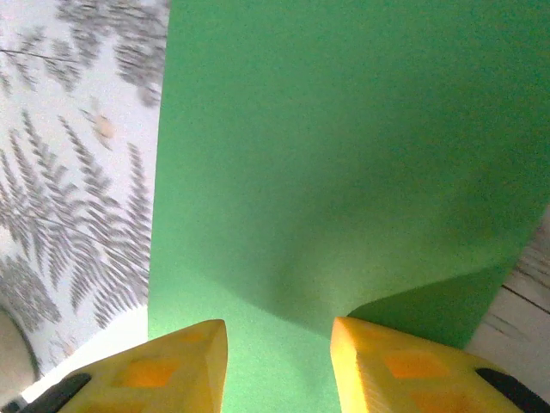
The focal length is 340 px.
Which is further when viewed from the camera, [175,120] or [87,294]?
[87,294]

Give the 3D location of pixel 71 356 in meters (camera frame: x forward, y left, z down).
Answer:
(0.192, 0.119, 0.087)

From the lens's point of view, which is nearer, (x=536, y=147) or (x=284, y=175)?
(x=536, y=147)

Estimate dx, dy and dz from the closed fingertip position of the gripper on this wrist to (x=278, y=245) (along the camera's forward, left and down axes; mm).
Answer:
(2, 1, -24)

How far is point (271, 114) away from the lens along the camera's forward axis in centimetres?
8.6

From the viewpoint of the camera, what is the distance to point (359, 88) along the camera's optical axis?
0.241ft

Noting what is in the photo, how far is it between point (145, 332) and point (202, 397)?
9.1 centimetres

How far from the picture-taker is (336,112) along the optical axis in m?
0.077

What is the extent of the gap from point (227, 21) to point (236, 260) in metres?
0.067

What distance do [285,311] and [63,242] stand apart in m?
0.123

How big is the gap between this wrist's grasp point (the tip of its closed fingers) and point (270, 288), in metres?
0.014

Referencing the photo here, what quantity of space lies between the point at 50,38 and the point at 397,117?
131 millimetres

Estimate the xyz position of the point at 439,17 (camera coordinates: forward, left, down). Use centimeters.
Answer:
(6.3, -3.1, -3.6)

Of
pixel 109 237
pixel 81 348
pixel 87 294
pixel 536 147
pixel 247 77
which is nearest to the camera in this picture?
pixel 536 147

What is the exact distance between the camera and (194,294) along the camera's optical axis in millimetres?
120

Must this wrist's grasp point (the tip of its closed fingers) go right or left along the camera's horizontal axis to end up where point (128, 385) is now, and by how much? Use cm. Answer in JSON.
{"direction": "left", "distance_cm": 3.0}

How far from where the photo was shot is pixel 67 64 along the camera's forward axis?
12.4 centimetres

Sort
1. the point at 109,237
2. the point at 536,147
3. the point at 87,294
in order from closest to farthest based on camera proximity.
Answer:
the point at 536,147, the point at 109,237, the point at 87,294

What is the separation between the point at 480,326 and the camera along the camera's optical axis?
7.3 cm

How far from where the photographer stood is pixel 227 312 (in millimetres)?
113

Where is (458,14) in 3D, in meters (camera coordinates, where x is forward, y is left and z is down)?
(0.061, -0.033, -0.035)

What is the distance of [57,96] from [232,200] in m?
0.092

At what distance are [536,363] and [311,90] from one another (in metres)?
0.077

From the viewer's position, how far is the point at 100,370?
6.4 cm

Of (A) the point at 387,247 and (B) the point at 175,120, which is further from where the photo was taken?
(B) the point at 175,120

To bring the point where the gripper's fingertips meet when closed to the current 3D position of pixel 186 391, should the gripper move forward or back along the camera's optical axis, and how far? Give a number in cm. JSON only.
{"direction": "back", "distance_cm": 3.6}

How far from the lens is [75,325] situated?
0.179 metres
